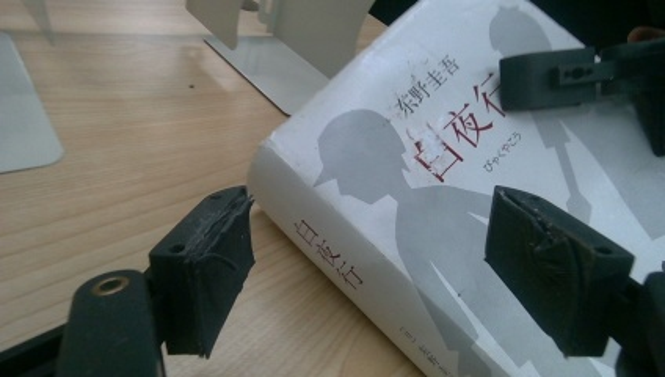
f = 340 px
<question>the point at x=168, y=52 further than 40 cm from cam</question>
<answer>no</answer>
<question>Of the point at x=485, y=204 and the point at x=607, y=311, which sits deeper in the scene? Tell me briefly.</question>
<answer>The point at x=485, y=204 is more distant.</answer>
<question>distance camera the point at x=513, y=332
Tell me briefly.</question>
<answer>14.3 cm from the camera.</answer>
